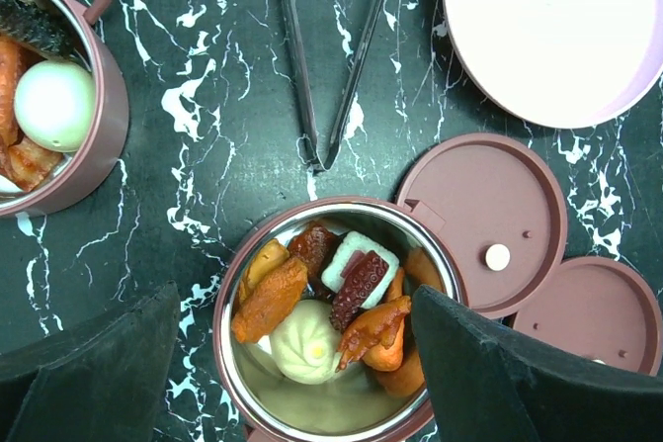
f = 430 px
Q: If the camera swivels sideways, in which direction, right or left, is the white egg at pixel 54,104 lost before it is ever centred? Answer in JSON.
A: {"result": "right"}
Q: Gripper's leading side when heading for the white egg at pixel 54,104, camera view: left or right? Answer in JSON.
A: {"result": "left"}
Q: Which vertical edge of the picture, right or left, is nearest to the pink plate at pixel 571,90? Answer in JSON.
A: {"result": "right"}
